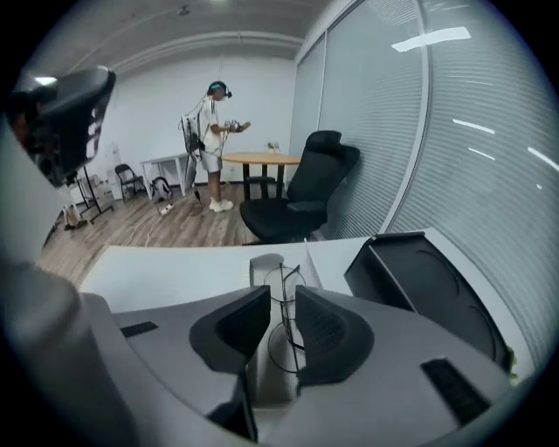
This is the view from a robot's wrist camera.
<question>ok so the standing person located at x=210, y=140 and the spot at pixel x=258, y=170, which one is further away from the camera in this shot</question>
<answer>The spot at pixel x=258, y=170.</answer>
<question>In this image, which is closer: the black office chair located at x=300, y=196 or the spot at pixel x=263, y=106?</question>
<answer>The black office chair located at x=300, y=196.</answer>
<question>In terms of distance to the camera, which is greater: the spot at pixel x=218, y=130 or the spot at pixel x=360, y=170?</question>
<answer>The spot at pixel x=218, y=130.</answer>
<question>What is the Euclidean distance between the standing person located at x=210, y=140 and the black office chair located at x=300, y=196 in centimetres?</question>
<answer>116 centimetres.</answer>
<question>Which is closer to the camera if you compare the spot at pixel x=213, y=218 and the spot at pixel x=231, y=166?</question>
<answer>The spot at pixel x=213, y=218.</answer>
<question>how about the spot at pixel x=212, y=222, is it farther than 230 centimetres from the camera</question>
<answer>No.</answer>
